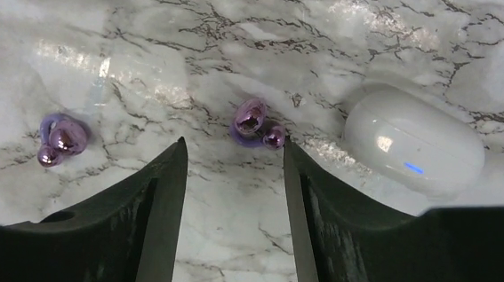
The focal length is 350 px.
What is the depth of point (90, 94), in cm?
17.9
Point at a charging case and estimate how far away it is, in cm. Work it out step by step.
Position in the image: (399, 136)
Edges: (351, 111), (477, 176)
Span in the image = sqrt((477 - 351)**2 + (176 - 111)**2) = 142 px
Physical span ~ 6.4 cm
Depth = focal length * physical span / span in the image = 350 * 6.4 / 142 = 15.8 cm
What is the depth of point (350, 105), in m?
0.175
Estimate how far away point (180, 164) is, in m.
0.131
